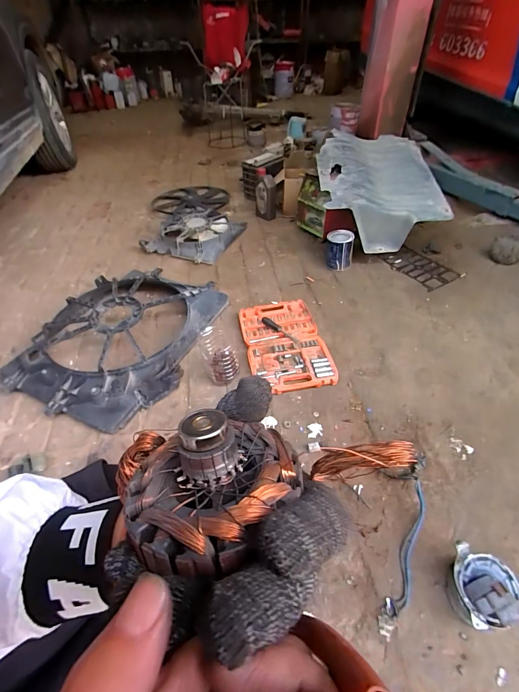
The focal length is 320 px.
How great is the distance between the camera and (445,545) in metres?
0.66

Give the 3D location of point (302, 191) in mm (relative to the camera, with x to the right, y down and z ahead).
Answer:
(203, -717, 1509)

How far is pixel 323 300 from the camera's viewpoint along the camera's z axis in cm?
122.8

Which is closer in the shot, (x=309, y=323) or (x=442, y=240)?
(x=309, y=323)

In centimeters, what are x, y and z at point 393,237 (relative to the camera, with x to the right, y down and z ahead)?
(52.4, -42.5, 127.0)

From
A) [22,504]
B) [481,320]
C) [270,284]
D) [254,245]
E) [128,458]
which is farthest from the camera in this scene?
[254,245]

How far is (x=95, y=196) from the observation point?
200.5cm

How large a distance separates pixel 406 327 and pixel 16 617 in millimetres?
1136

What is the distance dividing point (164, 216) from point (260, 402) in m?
1.80

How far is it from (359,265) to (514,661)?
1.19 meters

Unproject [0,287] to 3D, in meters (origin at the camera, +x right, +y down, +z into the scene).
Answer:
(-1.128, -0.254, 1.412)

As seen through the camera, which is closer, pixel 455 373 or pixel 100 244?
pixel 455 373

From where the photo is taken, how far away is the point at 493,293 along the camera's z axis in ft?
3.90

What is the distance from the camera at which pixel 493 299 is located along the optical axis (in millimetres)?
1156

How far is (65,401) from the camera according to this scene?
912 mm

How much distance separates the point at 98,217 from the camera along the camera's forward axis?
184.5 centimetres

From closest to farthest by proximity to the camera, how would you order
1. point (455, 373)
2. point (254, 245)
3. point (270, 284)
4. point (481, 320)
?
point (455, 373) → point (481, 320) → point (270, 284) → point (254, 245)

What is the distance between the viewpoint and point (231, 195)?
1.95 m

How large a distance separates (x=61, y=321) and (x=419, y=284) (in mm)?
1295

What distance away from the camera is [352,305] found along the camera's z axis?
119.7cm

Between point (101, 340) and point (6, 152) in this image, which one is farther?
point (6, 152)

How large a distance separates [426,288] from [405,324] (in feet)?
0.78

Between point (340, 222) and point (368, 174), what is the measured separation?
266mm
